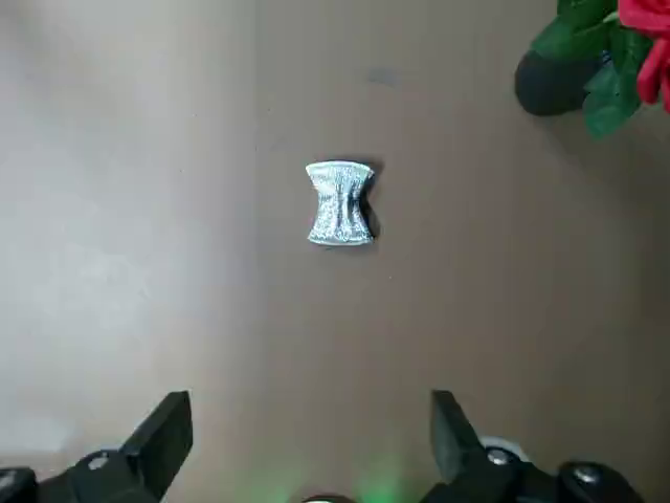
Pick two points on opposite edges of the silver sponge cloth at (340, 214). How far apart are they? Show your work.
Physical size ≈ 11.9 cm
Edges: (340, 161), (340, 245)
Apparent size = 245 − 161 = 84 px
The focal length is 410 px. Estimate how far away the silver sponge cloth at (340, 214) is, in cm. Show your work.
Distance = focal length × physical size / apparent size = 410 × 11.9 / 84 = 58.1 cm
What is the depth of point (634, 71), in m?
0.269
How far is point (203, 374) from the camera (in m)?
0.658
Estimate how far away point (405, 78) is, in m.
0.562
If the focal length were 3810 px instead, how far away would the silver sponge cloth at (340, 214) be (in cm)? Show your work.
Distance = focal length × physical size / apparent size = 3810 × 11.9 / 84 = 539.8 cm
